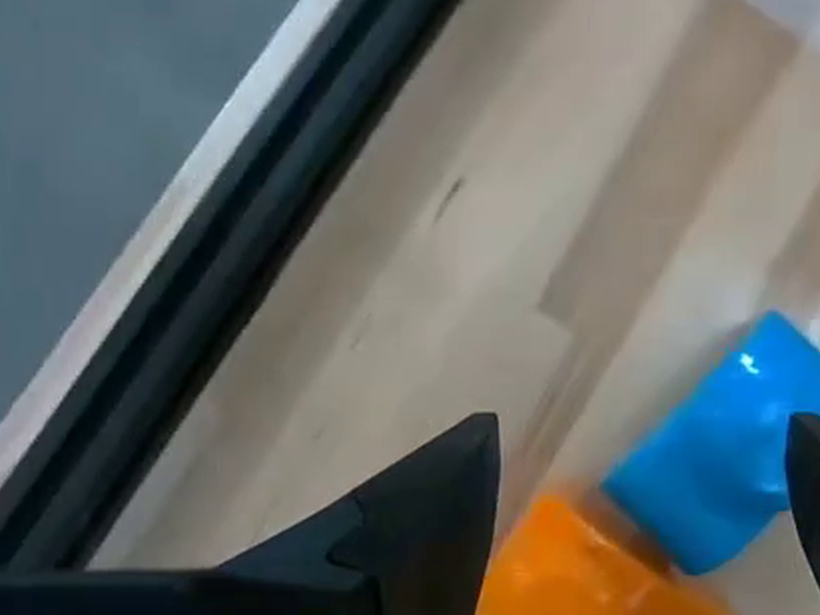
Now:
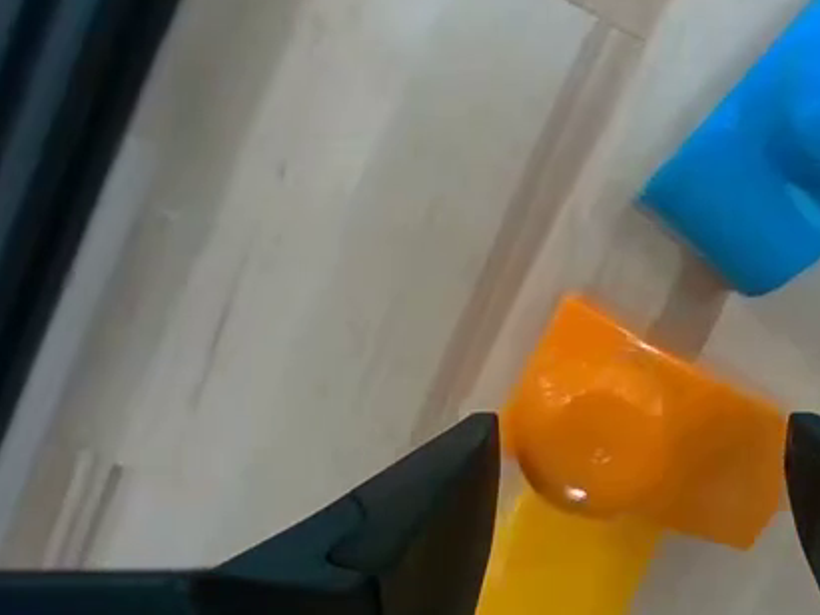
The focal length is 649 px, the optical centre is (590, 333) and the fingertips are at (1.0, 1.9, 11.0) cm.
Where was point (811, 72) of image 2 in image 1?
[732, 411]
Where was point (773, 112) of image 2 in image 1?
[698, 444]
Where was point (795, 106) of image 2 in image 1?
[717, 437]
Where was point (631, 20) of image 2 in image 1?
[603, 338]
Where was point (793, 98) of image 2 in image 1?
[716, 430]
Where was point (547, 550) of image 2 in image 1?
out of view
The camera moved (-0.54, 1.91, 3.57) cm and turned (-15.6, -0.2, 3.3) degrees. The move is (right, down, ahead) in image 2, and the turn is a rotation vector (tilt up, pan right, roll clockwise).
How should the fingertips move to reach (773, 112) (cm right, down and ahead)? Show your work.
In image 1: (698, 444)
Lens distortion: small
With the camera's turn undone = (698, 444) rotated by (15.6, 0.2, -3.3) degrees = (701, 260)
Disparity in y = 260 − 112 = 148 px
Pixels from centre = 260 − 333 = -73 px
Depth = (focal length × move down − pixels from centre × move ahead) ÷ disparity = (649 × 1.91 − (-73) × 3.57) ÷ 148 = (1239.59 − (-260.61)) ÷ 148 = 1500.2 ÷ 148 = 10.1 cm
Right of the camera = (x − centre x) × depth ÷ focal length = (773 − 590) × 10.1 ÷ 649 = 2.8 cm
Down from the camera = (y − centre y) × depth ÷ focal length = (112 − 333) × 10.1 ÷ 649 = -3.4 cm
From the fingertips = (right, down, depth) − fingertips = (2.8, -3.4, 10.1) − (1.0, 1.9, 11.0) = (1.8, -5.3, -0.9) cm
If I closed now, would that point be between the fingertips? no
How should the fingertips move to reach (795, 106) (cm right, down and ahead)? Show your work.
In image 1: (717, 437)
Lens distortion: small
With the camera's turn undone = (717, 437) rotated by (15.6, 0.2, -3.3) degrees = (719, 252)
Disparity in y = 252 − 106 = 146 px
Pixels from centre = 252 − 333 = -81 px
Depth = (focal length × move down − pixels from centre × move ahead) ÷ disparity = (649 × 1.91 − (-81) × 3.57) ÷ 146 = (1239.59 − (-289.17)) ÷ 146 = 1528.76 ÷ 146 = 10.5 cm
Right of the camera = (x − centre x) × depth ÷ focal length = (795 − 590) × 10.5 ÷ 649 = 3.3 cm
Down from the camera = (y − centre y) × depth ÷ focal length = (106 − 333) × 10.5 ÷ 649 = -3.7 cm
From the fingertips = (right, down, depth) − fingertips = (3.3, -3.7, 10.5) − (1.0, 1.9, 11.0) = (2.3, -5.6, -0.5) cm
If I closed now, would that point be between the fingertips? no
